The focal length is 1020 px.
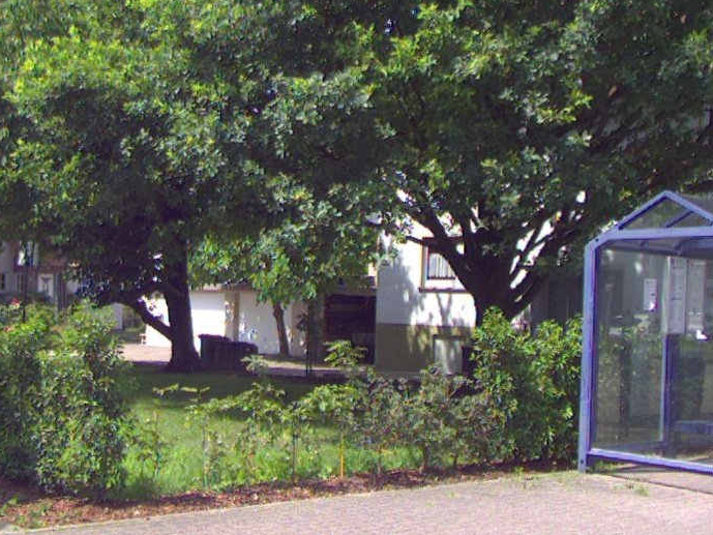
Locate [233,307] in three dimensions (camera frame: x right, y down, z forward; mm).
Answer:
(-5003, 1548, 40930)

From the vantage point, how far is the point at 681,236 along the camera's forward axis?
11341 mm

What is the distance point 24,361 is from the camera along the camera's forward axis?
807 centimetres

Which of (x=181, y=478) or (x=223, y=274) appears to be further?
(x=223, y=274)

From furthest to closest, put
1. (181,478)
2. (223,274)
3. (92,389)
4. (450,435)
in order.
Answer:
(223,274), (450,435), (181,478), (92,389)

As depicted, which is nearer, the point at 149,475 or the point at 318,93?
the point at 149,475

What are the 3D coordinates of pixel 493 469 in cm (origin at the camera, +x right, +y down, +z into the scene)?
(116, 174, 950)

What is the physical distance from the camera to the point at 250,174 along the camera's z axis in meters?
12.2

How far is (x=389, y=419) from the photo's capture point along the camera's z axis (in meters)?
9.18

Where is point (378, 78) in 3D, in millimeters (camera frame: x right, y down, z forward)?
(187, -2067, 12007)

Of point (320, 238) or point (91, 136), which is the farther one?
point (91, 136)

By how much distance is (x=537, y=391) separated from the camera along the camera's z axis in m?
10.9

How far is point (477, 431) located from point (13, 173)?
37.6 ft

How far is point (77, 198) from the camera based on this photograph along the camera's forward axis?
17.4m

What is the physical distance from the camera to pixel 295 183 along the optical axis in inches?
456

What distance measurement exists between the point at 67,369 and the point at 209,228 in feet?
30.3

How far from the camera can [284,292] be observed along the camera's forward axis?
3483 centimetres

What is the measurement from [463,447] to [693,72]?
442 cm

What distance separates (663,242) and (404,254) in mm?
17612

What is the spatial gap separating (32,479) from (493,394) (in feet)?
15.4

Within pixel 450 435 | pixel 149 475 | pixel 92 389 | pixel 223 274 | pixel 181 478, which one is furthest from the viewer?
pixel 223 274

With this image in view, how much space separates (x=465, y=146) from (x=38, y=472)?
22.3 feet

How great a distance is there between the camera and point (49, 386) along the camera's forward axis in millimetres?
7540
